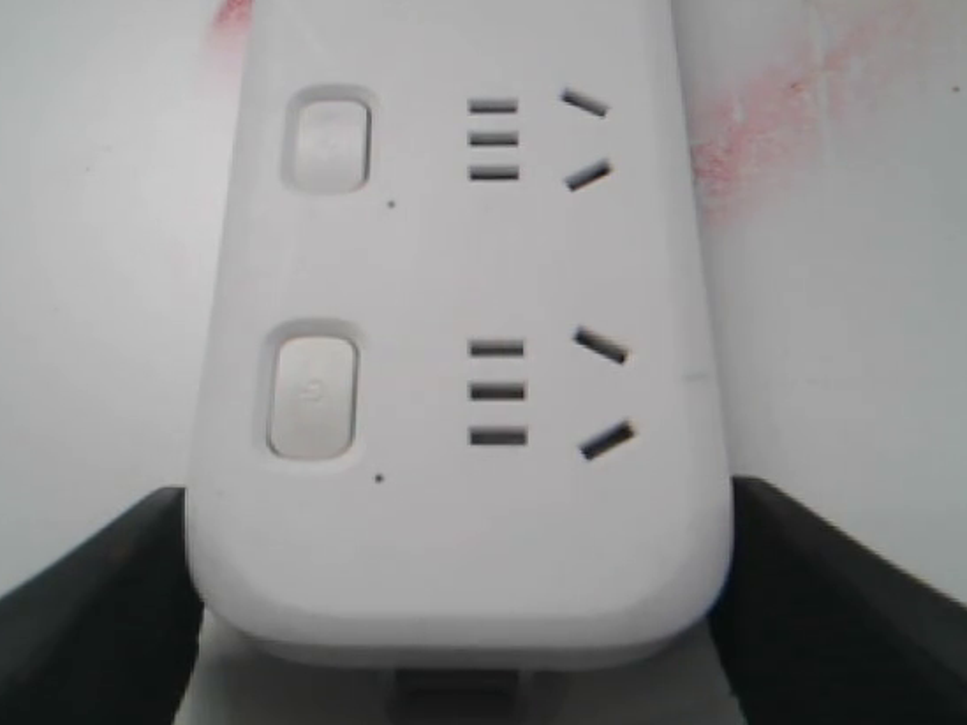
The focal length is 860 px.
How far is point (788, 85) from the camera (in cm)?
17.0
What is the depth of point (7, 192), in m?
0.164
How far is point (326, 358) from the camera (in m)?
0.110
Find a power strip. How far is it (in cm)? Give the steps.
Pixel: (458, 465)
Endpoints: (214, 318), (707, 318)
Size in the image = 707 - 214 = 493 px
Physical size ~ 6.4 cm
Depth = focal length * physical size / size in the image = 860 * 6.4 / 493 = 11.2 cm
